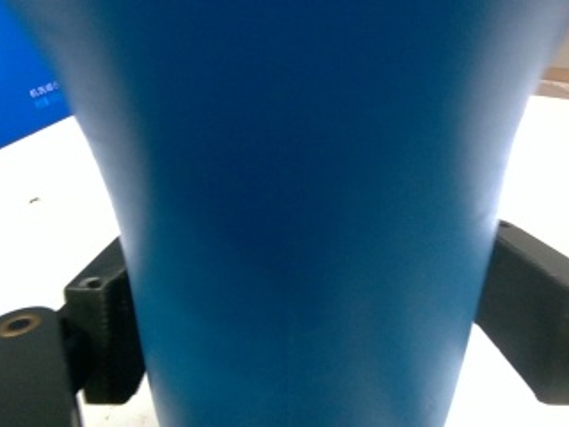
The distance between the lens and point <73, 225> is 0.211 m.
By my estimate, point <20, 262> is 0.190 m from the camera.
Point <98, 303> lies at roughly 0.066 m from the camera.
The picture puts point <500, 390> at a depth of 0.133 m.
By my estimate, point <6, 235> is 0.206 m from the camera.
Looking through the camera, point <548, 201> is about 0.213 m away.
